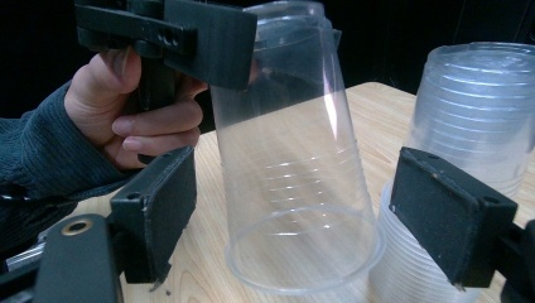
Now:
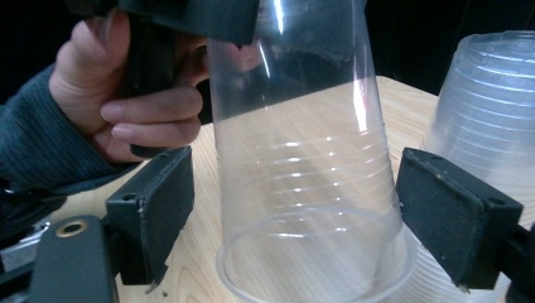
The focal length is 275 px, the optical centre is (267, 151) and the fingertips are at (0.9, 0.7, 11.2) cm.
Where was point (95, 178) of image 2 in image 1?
[107, 184]
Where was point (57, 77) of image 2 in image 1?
[72, 98]
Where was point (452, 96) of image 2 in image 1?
[425, 103]
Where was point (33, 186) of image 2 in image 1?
[52, 193]
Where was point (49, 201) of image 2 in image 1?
[63, 206]
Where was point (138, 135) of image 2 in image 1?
[146, 146]
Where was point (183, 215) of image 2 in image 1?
[186, 214]
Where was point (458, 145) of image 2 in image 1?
[433, 147]
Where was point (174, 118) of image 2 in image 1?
[178, 129]
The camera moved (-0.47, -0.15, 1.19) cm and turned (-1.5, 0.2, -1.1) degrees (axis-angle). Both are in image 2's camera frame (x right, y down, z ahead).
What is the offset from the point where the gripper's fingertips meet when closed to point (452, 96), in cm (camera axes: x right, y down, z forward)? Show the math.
Match in image 1: (425, 103)
Lens distortion: small
With the camera's turn undone = (425, 103) rotated by (1.5, -0.2, 1.1) degrees = (425, 99)
Parallax in x = 425 - 452 = -27 px
Pixels from centre = 425 - 267 = 158 px
Depth = (focal length * move right - pixels from centre * move ahead) / parallax = (275 * (-0.47) - 158 * 1.19) / (-27) = (-129.25 - 188.02) / (-27) = -317.27 / (-27) = 11.8 cm
Right of the camera = (x - centre x) * depth / focal length = (452 - 267) * 11.8 / 275 = 7.9 cm
Down from the camera = (y - centre y) * depth / focal length = (96 - 151) * 11.8 / 275 = -2.4 cm
Offset = (right, down, depth) - fingertips = (7.9, -2.4, 11.8) - (0.9, 0.7, 11.2) = (7.0, -3.1, 0.6) cm
Would closing now pinch that exact spot? no
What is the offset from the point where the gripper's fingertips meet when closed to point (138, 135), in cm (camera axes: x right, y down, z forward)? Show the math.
Match in image 1: (146, 146)
Lens distortion: small
With the camera's turn undone = (146, 146) rotated by (1.5, -0.2, 1.1) degrees = (145, 136)
Parallax in x = 145 - 138 = 7 px, too small to triangulate
Depth: about 17.0 cm
Right of the camera = (x - centre x) * depth / focal length = (138 - 267) * 17.0 / 275 = -8.0 cm
Down from the camera = (y - centre y) * depth / focal length = (135 - 151) * 17.0 / 275 = -1.0 cm
Offset = (right, down, depth) - fingertips = (-8.0, -1.0, 17.0) - (0.9, 0.7, 11.2) = (-8.9, -1.7, 5.8) cm
Would closing now pinch that exact spot? no
